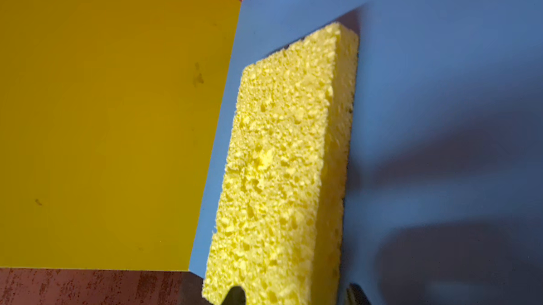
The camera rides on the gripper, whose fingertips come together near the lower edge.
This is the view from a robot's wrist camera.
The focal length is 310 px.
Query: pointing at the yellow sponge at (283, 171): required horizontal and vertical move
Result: 1 mm left, 13 mm up
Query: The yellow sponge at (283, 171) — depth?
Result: 131 mm
